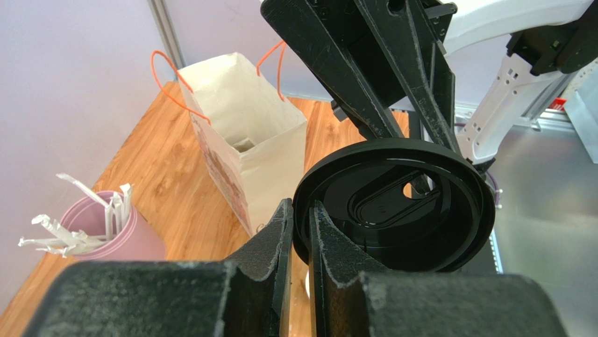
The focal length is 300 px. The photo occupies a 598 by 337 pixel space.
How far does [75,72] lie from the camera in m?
0.587

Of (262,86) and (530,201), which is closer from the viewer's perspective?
(262,86)

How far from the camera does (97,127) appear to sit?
663 mm

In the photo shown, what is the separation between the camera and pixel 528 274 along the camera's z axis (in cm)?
56.9

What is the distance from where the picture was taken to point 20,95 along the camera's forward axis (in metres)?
0.492

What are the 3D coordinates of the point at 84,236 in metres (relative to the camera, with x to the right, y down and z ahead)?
(-0.291, 0.087, 0.400)

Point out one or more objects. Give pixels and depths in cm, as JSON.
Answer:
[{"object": "lid", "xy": [393, 207], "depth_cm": 16.6}]

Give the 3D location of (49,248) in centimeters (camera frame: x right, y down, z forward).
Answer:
(-32.5, 9.9, 38.3)

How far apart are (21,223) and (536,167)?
1083mm

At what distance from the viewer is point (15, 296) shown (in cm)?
53.3

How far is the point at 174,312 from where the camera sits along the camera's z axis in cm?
3.0

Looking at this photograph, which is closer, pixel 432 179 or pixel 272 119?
pixel 432 179

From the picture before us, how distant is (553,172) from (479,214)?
2.547 feet

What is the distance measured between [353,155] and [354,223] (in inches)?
2.20

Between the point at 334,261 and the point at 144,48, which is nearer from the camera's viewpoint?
the point at 334,261

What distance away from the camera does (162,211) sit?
63.9cm

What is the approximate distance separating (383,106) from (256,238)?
0.095m

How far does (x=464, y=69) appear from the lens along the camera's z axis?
30.79 inches
